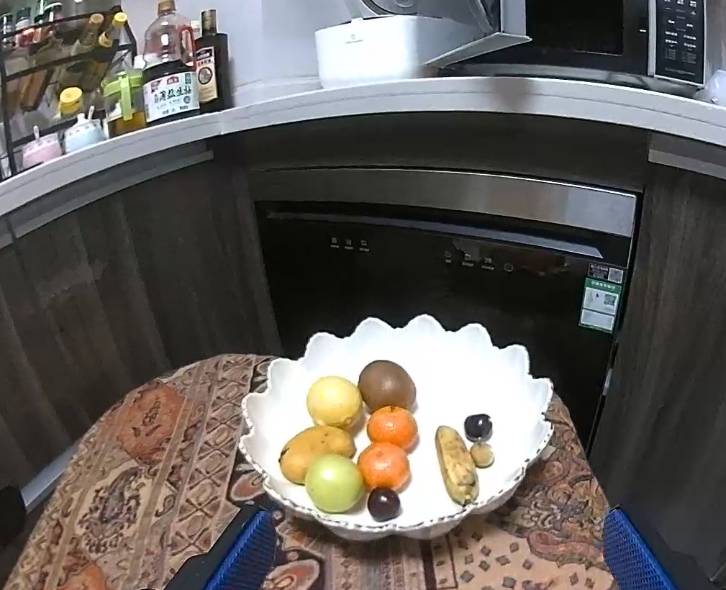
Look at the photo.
estimated depth of pixel column 511, row 179 (cm): 48.4
estimated depth of pixel column 470, row 203 (cm): 52.8
estimated depth of pixel column 482, row 58 (cm): 66.7
estimated depth of pixel column 437, row 112 (cm): 50.2
estimated depth of pixel column 355, row 589 (cm): 28.1
estimated depth of pixel column 502, row 11 (cm): 35.1
distance camera to pixel column 613, row 178 (cm): 41.4
pixel column 613, row 178–pixel column 355, row 589 distance (cm): 46.9
